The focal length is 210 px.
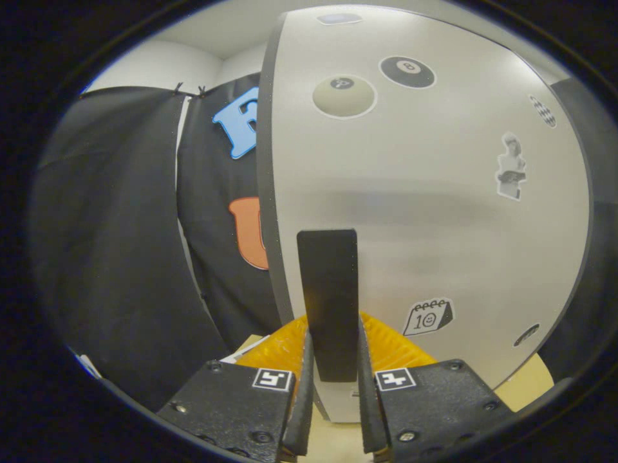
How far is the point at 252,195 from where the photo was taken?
0.81 metres

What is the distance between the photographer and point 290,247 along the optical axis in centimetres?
14.7

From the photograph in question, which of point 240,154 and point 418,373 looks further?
point 240,154

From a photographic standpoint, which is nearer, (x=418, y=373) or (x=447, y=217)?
(x=418, y=373)

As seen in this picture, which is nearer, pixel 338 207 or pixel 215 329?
pixel 338 207

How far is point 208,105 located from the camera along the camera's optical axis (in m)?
0.80

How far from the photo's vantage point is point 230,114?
0.77m

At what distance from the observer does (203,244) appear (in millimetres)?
924

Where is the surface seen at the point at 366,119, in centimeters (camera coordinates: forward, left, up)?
(12.0, -3.6, 8.8)

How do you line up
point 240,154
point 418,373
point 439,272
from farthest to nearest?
point 240,154
point 439,272
point 418,373

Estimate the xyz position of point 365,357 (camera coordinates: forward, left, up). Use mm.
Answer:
(81, -25, -69)

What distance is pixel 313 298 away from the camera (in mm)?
111

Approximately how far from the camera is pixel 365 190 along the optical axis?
0.13m

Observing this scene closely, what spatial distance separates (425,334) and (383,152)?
17.0 cm

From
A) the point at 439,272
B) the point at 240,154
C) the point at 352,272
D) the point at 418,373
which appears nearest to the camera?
the point at 418,373

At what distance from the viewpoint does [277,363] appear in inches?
3.17

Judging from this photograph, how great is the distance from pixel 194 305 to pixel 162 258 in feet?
1.05

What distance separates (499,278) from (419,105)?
6.71 inches

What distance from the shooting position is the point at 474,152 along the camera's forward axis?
106 mm

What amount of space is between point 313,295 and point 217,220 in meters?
0.88

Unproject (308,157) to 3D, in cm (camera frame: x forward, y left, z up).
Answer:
(13.4, 0.1, 5.7)

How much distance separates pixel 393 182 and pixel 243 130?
853mm

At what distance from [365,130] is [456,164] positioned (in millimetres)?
68
